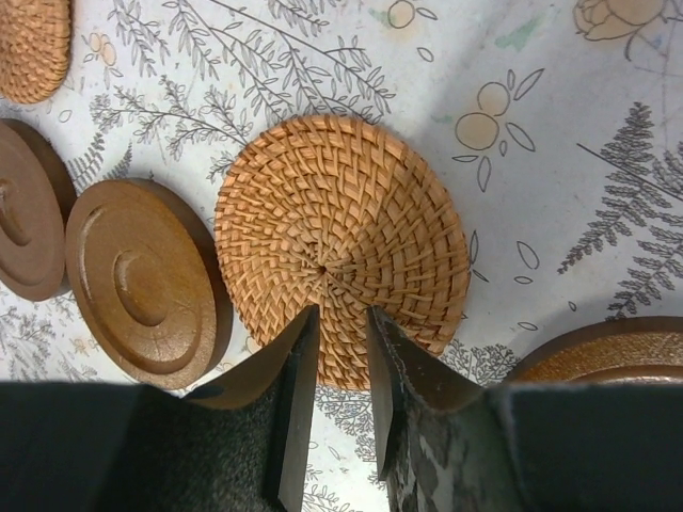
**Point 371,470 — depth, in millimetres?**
Approx. 180 millimetres.

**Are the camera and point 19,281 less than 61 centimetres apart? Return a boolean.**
True

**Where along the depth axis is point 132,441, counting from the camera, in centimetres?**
Approx. 3.1 centimetres.

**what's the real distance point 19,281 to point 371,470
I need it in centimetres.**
Approx. 24.5 centimetres.

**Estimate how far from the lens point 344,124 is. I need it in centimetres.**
Approx. 13.9 centimetres.

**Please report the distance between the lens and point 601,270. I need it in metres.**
Approx. 0.120 metres.

